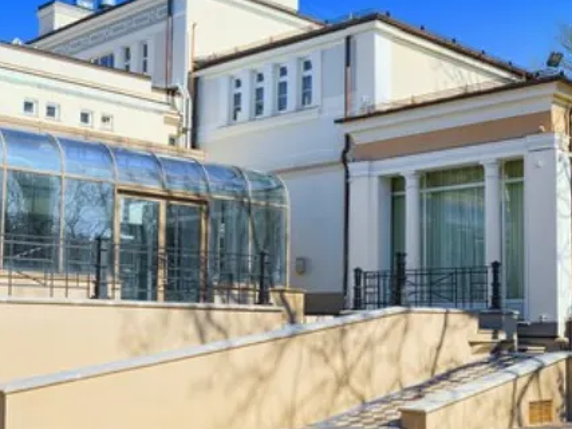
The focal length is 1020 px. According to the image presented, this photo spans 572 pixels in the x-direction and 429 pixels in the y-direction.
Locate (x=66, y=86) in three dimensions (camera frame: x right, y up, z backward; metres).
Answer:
(-5.97, 3.49, -27.80)

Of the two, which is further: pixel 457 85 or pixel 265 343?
pixel 457 85

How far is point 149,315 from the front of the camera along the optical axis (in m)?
17.0

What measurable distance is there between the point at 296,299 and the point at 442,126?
15.8 feet

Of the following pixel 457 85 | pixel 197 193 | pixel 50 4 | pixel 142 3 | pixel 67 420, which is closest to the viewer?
pixel 67 420

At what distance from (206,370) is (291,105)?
1344cm

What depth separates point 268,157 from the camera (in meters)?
26.2

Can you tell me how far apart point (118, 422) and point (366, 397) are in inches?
207

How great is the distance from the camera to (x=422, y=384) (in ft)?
56.4

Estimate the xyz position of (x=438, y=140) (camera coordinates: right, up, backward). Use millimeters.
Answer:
(3273, 1596, -21740)

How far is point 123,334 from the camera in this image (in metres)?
16.3

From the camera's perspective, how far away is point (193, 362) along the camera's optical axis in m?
13.2

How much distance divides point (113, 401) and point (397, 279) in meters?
10.4

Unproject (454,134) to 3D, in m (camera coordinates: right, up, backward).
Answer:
(3.57, 1.69, -21.42)

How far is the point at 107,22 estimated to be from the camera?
3330cm

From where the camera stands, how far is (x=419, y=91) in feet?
83.0

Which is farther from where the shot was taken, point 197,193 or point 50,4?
point 50,4

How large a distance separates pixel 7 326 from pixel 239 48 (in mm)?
16624

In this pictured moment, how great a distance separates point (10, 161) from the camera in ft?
61.2

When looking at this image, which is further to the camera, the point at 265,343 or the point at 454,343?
the point at 454,343

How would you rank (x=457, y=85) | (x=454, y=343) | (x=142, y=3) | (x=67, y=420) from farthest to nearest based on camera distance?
(x=142, y=3) > (x=457, y=85) > (x=454, y=343) > (x=67, y=420)

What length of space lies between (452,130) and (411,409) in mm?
9167

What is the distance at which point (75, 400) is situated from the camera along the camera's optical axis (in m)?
11.8
